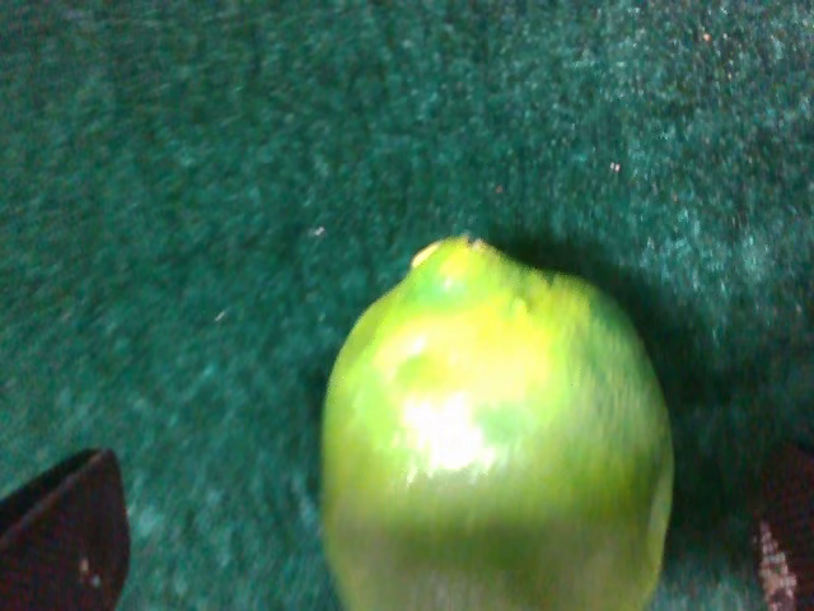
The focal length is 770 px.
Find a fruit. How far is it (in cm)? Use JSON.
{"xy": [499, 444], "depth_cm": 11.3}
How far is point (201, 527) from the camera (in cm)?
18.7
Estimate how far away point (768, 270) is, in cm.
16.4
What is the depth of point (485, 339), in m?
0.120
